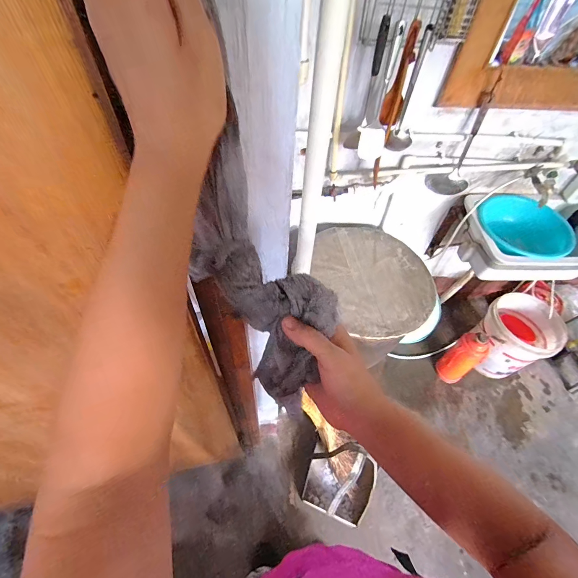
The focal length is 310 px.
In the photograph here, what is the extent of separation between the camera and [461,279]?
1.56 meters

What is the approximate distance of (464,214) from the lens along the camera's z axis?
51.03 inches

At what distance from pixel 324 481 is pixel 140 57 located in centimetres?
141.5

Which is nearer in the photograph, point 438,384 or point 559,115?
point 559,115

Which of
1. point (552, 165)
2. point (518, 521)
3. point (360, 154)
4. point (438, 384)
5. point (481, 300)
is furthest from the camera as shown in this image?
point (481, 300)

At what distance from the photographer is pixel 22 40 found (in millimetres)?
195

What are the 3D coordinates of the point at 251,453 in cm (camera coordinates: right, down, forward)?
(-15.5, 67.9, 130.2)

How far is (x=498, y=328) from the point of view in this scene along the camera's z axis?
135.9cm

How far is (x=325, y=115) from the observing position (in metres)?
0.42

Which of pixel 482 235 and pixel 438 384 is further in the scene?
pixel 438 384

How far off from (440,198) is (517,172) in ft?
0.86

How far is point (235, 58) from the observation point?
0.910ft

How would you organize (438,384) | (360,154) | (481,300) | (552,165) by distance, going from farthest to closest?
1. (481,300)
2. (438,384)
3. (552,165)
4. (360,154)

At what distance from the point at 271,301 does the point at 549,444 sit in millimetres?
1741

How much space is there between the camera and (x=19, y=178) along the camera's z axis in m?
0.26

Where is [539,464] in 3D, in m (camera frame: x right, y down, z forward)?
(1.071, 0.752, 1.345)

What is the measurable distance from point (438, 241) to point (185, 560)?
1615 mm

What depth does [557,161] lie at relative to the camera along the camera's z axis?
114.2 centimetres

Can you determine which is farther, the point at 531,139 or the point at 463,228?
the point at 463,228

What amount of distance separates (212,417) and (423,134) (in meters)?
1.14

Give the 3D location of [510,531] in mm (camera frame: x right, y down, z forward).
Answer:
(209, 229, 298)

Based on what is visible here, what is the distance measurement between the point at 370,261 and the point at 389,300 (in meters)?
0.19

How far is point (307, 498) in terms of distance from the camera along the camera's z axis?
4.034 feet
